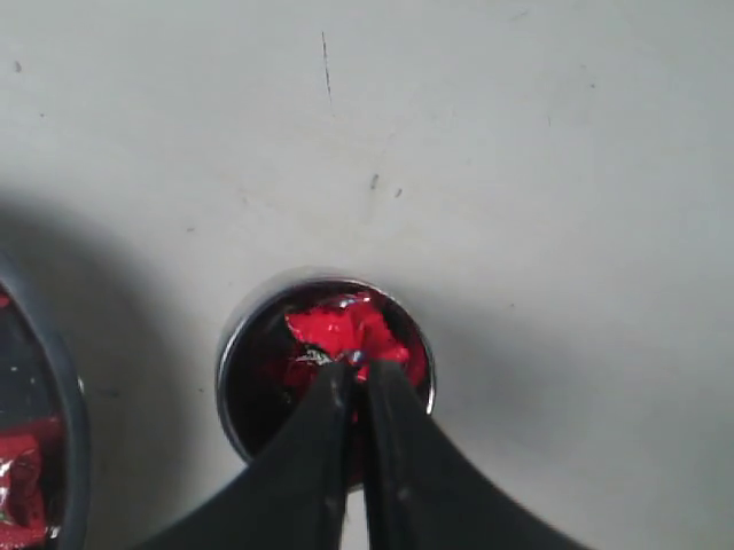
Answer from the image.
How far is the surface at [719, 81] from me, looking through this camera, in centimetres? 28.2 centimetres
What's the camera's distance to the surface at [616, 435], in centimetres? 26.7 centimetres
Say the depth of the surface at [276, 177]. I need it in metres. 0.244 metres
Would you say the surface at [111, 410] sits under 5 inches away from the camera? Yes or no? no
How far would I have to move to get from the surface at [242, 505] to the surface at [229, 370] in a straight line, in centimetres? 10.5 centimetres
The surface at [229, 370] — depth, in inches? 6.6 inches
